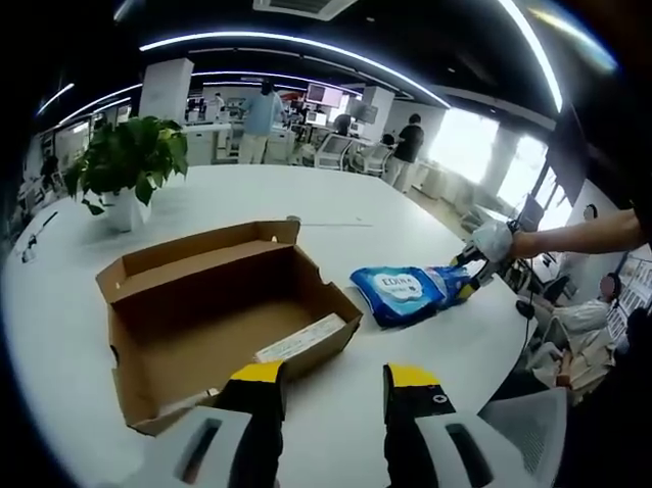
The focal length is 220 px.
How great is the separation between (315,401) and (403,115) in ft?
19.548

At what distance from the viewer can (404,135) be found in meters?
2.696

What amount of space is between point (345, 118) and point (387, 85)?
10.554 ft

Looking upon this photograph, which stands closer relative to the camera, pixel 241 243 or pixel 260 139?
pixel 241 243

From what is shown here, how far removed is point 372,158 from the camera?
9.167 ft

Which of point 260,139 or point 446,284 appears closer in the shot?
point 446,284

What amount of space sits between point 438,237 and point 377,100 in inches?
201.08

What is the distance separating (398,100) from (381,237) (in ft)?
19.224

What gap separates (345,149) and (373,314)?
248.9 centimetres

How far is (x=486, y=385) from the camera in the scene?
0.829ft

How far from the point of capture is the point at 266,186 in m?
0.741

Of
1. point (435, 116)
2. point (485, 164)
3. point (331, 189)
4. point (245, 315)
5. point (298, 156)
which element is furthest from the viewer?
point (435, 116)

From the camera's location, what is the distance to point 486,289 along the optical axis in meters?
0.524

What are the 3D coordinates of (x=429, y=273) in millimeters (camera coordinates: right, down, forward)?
(230, 62, 436)

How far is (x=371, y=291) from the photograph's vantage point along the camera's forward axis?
351mm

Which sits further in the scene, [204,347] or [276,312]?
[276,312]

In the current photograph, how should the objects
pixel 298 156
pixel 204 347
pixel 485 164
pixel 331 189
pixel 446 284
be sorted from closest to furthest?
pixel 204 347 → pixel 446 284 → pixel 331 189 → pixel 298 156 → pixel 485 164

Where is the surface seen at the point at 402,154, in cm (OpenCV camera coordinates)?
(106.7, -130.1, 277.0)

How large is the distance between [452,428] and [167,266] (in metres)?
0.403

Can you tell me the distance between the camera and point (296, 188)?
782 mm

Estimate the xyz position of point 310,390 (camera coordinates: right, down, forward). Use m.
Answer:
(-0.022, 0.186, 0.229)

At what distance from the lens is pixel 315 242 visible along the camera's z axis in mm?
507

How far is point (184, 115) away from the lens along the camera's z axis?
3.388 metres
